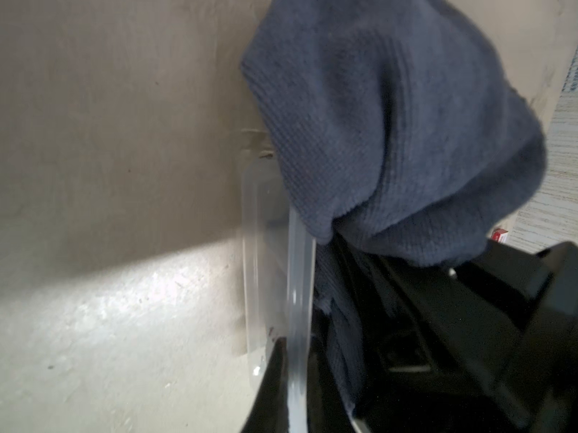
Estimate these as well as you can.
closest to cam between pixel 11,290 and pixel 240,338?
pixel 11,290
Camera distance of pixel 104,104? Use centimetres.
about 7.8 cm
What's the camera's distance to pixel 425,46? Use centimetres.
about 5.8 cm
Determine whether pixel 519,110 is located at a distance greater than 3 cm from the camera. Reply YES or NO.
YES
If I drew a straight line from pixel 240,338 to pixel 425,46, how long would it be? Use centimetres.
about 14.6 cm
